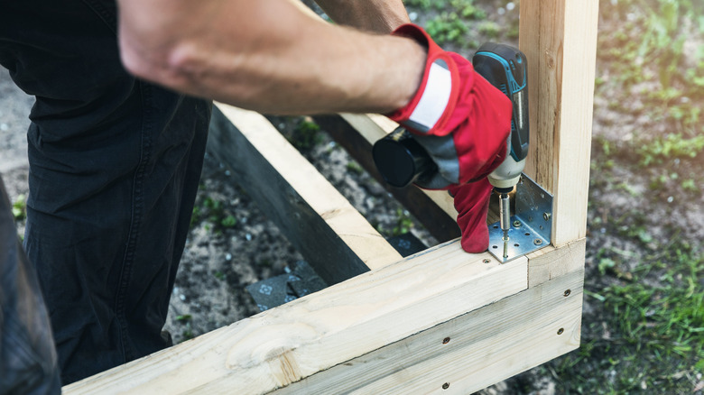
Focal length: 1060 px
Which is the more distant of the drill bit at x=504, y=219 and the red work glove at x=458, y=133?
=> The drill bit.
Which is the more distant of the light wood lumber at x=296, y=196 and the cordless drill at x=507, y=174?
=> The light wood lumber.
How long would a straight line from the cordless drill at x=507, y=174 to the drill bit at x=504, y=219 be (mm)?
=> Roughly 67 millimeters.
